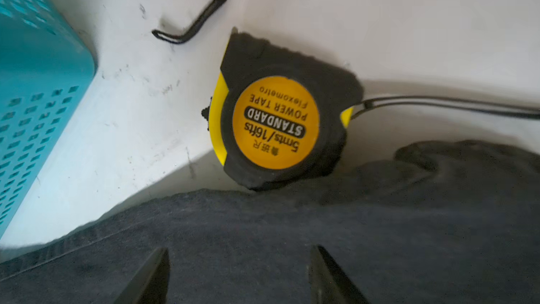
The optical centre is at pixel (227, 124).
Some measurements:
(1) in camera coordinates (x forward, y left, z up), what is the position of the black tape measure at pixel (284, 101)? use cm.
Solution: 11.1, -2.2, 1.0
